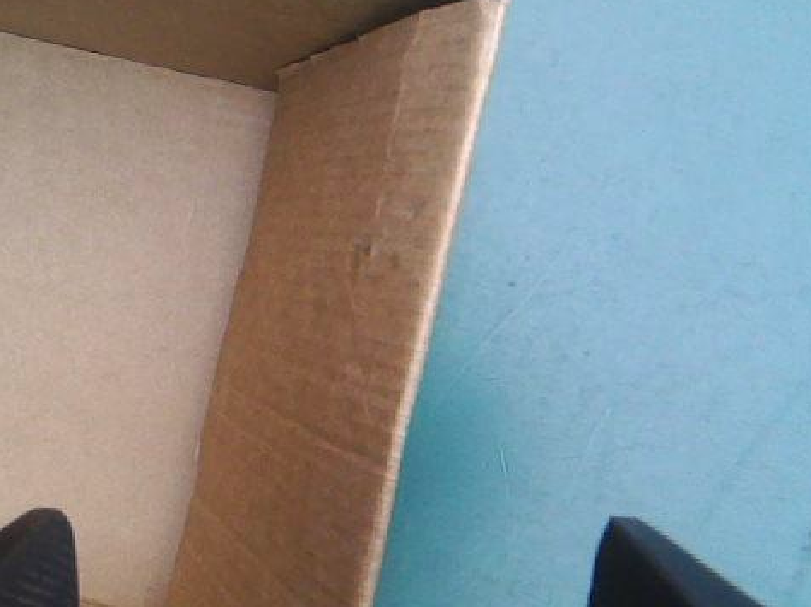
* **the box seen at (115,236) distance from fingertips:** 7 in.
